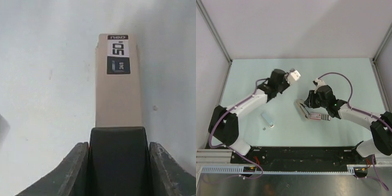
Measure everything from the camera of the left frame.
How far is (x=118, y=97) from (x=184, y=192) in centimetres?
8.8

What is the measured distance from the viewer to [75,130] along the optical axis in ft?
0.905

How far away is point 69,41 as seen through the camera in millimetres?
283

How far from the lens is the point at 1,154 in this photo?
318 mm

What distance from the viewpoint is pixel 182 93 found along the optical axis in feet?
0.759

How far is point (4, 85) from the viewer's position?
319mm

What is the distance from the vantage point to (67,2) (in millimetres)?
286

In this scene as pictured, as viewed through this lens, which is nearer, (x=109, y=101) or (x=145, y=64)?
(x=109, y=101)

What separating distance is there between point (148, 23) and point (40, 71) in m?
0.110

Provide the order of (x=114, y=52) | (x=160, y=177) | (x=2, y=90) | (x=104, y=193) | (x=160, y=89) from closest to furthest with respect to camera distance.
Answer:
(x=160, y=177)
(x=104, y=193)
(x=114, y=52)
(x=160, y=89)
(x=2, y=90)

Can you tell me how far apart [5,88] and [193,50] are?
186 millimetres

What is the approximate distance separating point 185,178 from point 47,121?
21.0 cm

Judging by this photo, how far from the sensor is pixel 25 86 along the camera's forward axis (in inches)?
12.03

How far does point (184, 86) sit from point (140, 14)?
0.068m

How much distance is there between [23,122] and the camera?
305 millimetres

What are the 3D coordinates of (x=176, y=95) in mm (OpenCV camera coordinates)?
(59, -2, 233)

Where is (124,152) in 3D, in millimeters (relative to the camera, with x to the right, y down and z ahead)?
(12, 23, 135)

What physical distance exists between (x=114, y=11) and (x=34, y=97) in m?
0.108

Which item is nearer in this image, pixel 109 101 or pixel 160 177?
pixel 160 177

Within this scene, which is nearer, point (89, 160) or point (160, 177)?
point (160, 177)

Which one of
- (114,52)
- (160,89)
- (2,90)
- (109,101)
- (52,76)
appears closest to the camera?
(109,101)

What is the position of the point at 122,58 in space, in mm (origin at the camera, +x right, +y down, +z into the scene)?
(15, -23, 183)

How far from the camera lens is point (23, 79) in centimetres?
30.7
